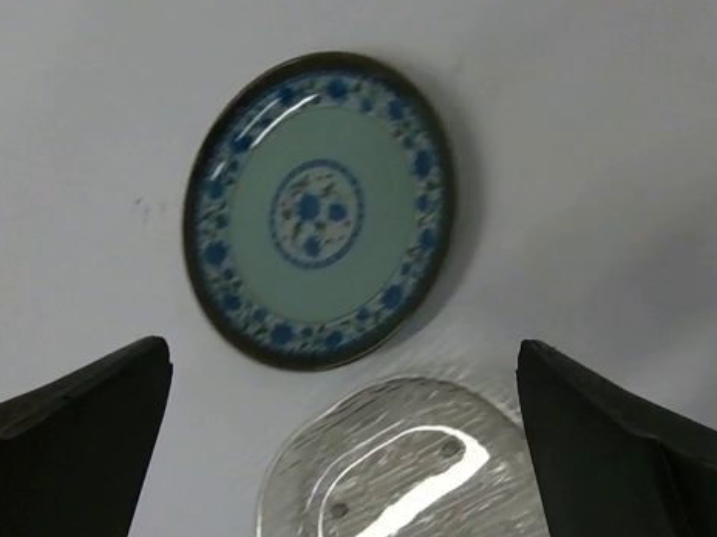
The camera sees the spot at pixel x=671, y=175 at a depth of 22.6 centimeters.
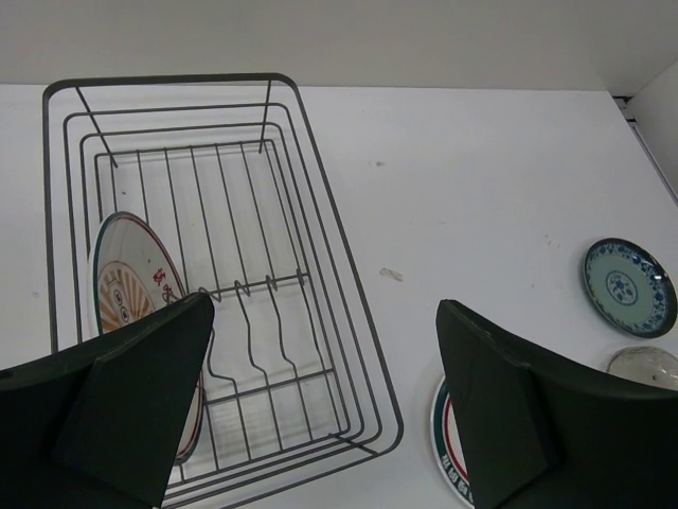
The camera sees the spot at pixel x=298, y=161 at a depth of 55.7 centimeters.
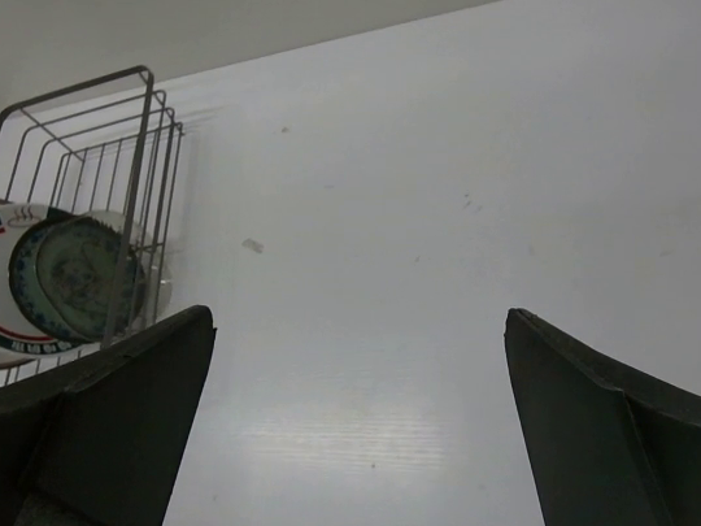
The camera sees the spot at pixel x=609, y=325 at a depth of 45.2 centimeters.
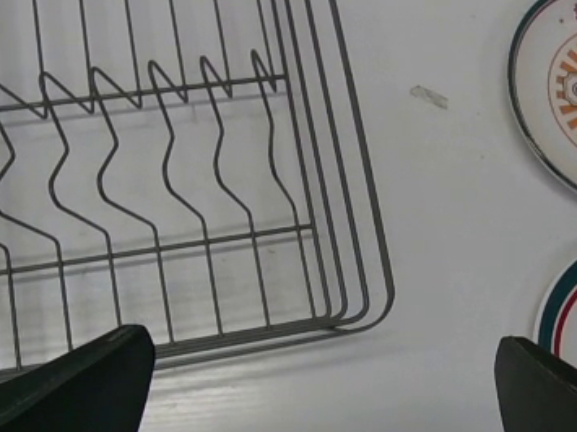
The camera sees the spot at pixel x=291, y=168 at a depth of 45.9 centimeters.
